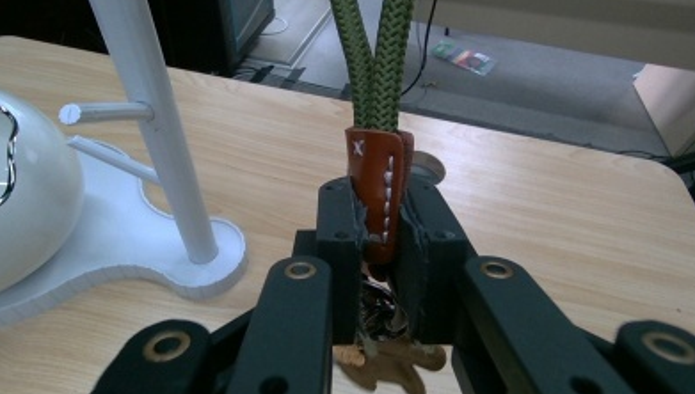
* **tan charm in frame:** yes
